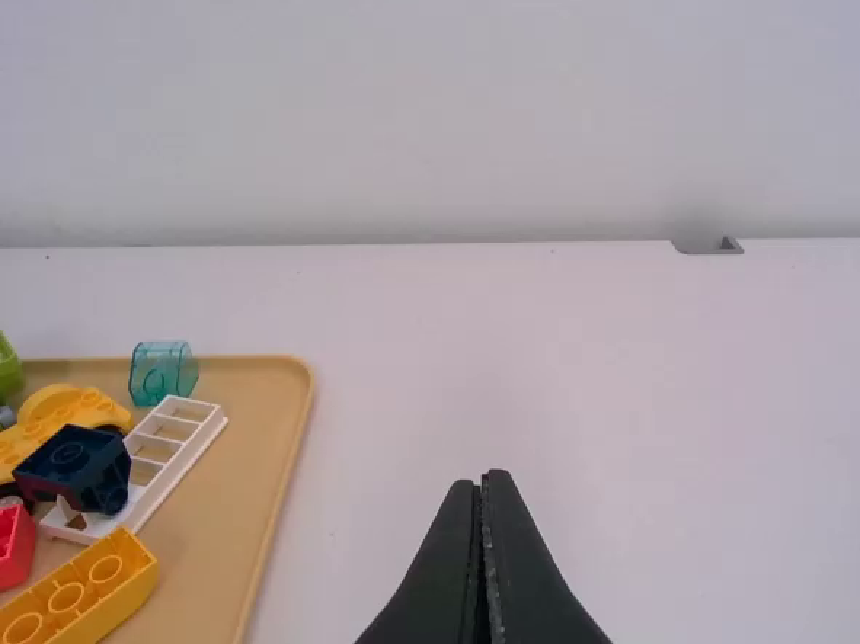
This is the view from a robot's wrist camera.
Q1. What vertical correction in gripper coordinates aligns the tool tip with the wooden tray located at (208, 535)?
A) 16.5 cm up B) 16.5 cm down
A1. B)

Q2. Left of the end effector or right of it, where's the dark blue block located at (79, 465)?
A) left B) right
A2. A)

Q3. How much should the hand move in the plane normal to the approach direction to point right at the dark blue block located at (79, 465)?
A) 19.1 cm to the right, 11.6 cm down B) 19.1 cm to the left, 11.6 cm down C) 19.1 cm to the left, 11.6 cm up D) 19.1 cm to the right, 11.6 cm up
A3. B)

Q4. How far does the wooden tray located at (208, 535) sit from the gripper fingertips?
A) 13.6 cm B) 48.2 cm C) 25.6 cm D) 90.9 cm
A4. C)

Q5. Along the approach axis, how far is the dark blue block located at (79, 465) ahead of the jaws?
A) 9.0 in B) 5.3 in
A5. B)

